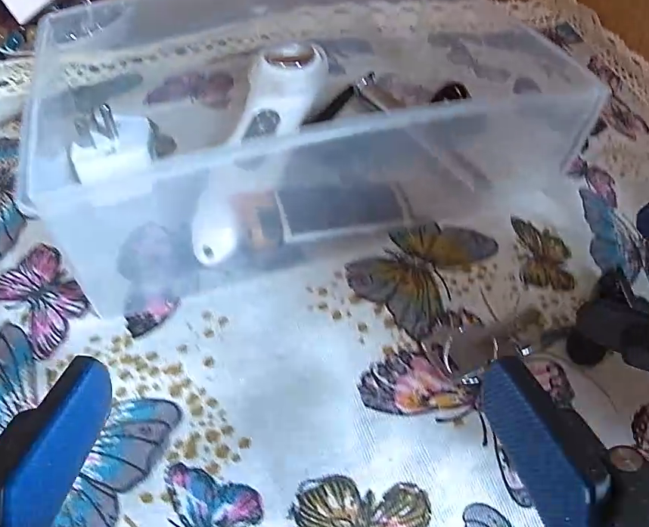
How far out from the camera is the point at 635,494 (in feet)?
0.194

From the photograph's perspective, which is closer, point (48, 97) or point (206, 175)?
point (206, 175)

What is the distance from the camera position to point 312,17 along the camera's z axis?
319mm

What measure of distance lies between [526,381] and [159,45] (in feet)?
0.942

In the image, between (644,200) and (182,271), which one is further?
(644,200)

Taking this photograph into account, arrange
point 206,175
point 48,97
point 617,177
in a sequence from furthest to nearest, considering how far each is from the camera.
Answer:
point 617,177
point 48,97
point 206,175

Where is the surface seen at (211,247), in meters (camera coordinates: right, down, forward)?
(-0.041, -0.006, 0.164)

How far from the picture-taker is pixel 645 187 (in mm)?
252

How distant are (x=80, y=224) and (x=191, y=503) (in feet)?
0.320

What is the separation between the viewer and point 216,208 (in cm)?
14.8

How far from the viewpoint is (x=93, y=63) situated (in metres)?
0.247

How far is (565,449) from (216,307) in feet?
0.460

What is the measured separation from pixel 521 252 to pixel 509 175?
39 mm

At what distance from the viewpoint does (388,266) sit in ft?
0.665

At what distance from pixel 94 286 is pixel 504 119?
173mm

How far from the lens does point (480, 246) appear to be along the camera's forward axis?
0.215 metres

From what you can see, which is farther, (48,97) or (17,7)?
(17,7)

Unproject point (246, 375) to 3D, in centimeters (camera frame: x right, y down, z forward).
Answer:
(-2.8, 4.1, 16.6)

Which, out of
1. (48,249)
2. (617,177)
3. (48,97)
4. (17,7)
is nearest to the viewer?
(48,97)

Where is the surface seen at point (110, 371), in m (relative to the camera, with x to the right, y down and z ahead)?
(-0.079, 0.042, 0.158)

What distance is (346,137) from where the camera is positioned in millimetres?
145

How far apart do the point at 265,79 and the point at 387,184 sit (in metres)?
0.098

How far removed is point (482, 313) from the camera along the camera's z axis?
0.635ft
